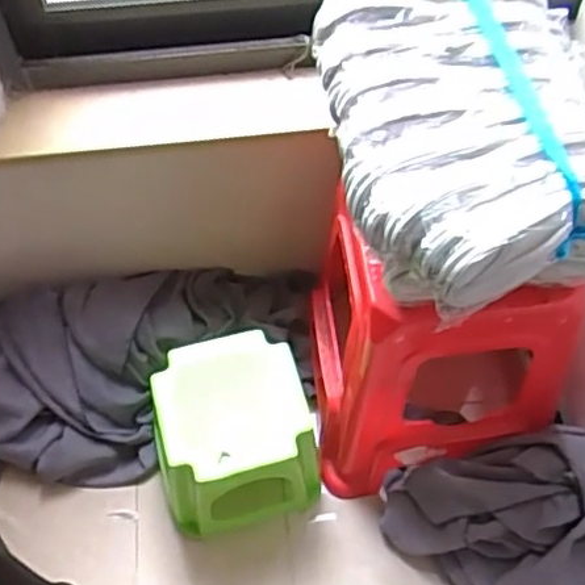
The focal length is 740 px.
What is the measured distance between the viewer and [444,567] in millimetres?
1171

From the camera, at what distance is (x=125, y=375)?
132.3cm

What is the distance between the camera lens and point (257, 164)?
1.159 m

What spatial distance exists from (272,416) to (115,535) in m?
0.405

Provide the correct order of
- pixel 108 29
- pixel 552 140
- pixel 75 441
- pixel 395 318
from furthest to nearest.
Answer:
pixel 75 441 > pixel 108 29 > pixel 395 318 > pixel 552 140

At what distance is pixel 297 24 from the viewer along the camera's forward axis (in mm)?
1102

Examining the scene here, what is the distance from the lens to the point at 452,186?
778 mm

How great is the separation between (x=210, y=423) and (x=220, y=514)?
184 millimetres

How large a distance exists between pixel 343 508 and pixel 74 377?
0.520 metres

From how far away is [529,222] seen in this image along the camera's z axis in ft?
2.405

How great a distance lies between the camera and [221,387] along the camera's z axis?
113.9 cm

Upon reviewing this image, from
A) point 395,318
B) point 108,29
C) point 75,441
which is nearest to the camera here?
point 395,318

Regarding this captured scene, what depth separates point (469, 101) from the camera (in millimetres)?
826

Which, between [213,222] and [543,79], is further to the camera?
[213,222]

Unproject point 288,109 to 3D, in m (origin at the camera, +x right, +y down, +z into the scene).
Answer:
(-0.006, -0.273, 1.112)

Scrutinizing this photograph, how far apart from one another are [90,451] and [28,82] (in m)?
0.624

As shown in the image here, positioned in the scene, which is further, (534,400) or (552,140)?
(534,400)

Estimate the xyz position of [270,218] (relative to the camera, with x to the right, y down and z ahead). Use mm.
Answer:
(-38, -127, 1283)

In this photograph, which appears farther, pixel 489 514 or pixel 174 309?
pixel 174 309

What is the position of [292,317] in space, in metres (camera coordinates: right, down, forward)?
(0.000, 0.046, 1.355)

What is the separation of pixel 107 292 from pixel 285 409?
432 mm

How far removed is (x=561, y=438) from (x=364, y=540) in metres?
0.372

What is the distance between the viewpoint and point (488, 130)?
31.81 inches
